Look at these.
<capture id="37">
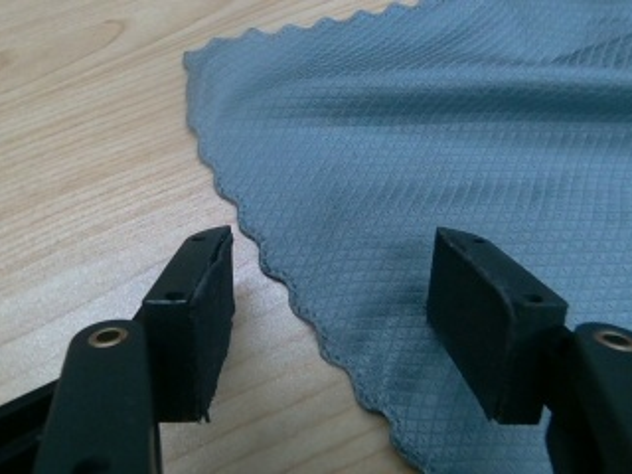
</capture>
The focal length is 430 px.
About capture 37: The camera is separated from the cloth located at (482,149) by 12 centimetres.
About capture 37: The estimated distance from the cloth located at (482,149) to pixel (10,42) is 17 centimetres.
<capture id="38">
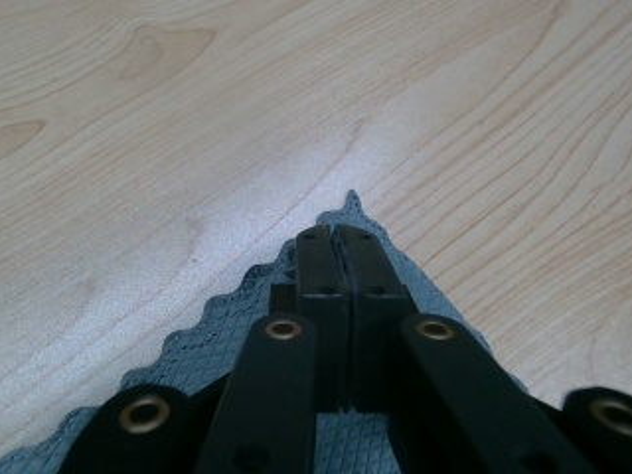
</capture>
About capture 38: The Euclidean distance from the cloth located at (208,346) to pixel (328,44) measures 12 centimetres.
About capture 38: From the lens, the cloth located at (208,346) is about 9 centimetres away.
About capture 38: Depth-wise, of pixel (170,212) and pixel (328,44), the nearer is pixel (170,212).
